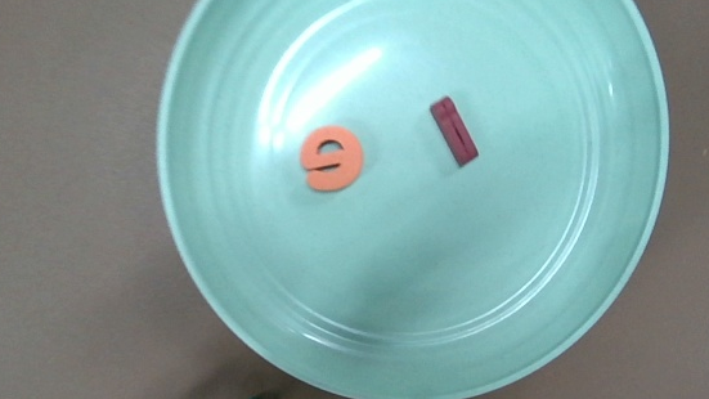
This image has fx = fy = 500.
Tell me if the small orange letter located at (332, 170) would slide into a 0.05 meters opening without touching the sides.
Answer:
Yes.
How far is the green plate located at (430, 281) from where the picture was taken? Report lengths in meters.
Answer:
0.217 meters.
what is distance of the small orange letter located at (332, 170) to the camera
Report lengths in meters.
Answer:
0.206 meters.
